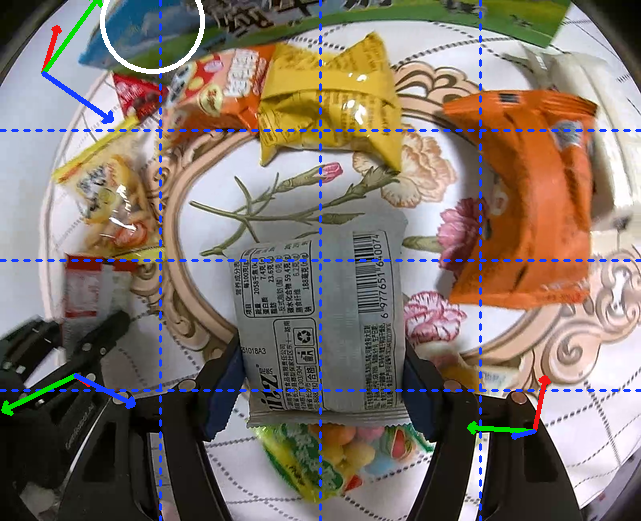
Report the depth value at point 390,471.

11.1 centimeters

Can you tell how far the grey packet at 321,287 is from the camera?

9.3 centimeters

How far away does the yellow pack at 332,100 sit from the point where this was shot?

9.3 centimeters

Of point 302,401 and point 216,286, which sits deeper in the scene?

point 216,286

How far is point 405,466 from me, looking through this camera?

10.9 centimeters

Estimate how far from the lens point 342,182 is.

11.9 centimeters

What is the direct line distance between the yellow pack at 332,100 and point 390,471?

20.7 centimeters

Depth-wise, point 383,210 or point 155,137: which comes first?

point 383,210

